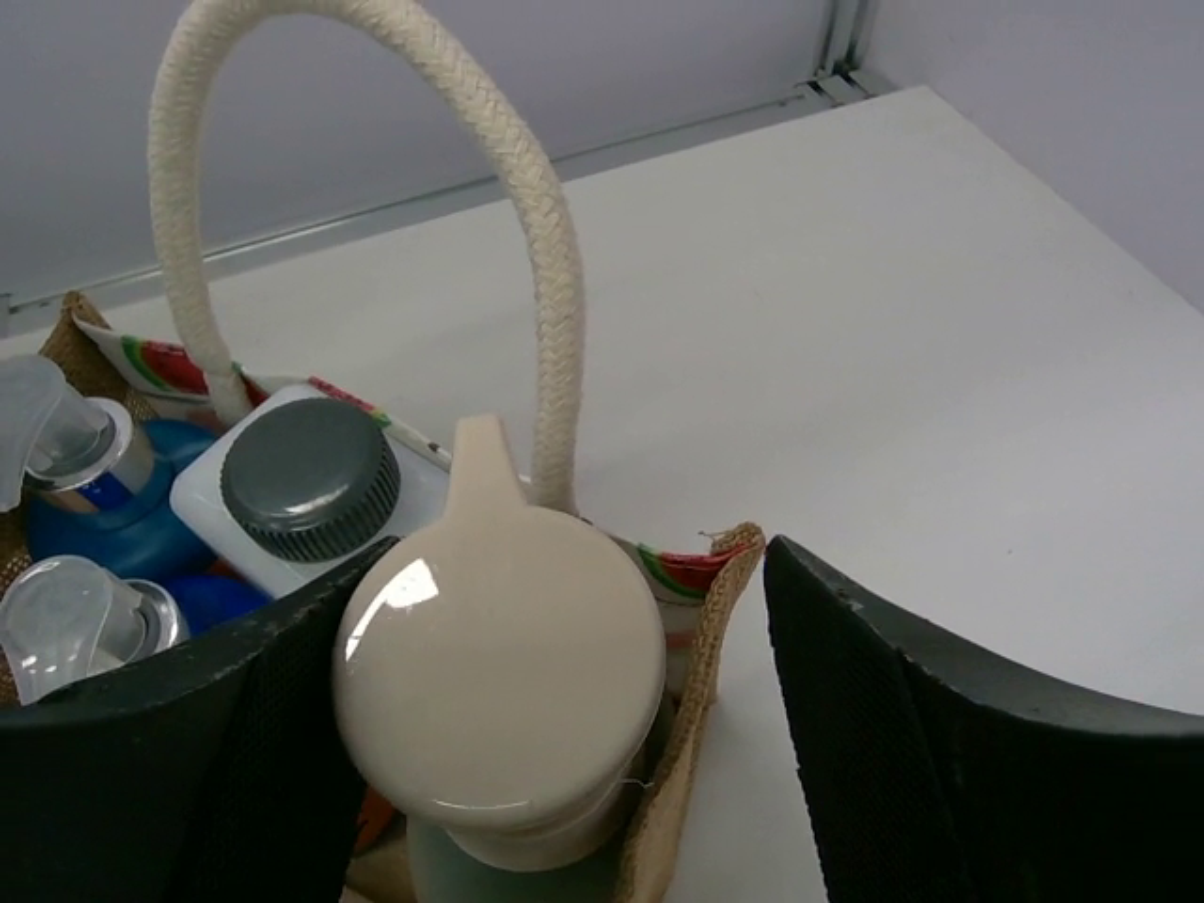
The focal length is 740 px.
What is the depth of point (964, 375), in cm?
39.2
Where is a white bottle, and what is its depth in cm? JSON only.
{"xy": [307, 480], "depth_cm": 15.1}
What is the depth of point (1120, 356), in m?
0.397
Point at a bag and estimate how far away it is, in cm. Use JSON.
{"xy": [194, 380], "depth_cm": 21.8}
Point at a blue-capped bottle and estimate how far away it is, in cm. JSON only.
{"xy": [98, 469], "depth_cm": 17.7}
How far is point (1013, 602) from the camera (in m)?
0.320
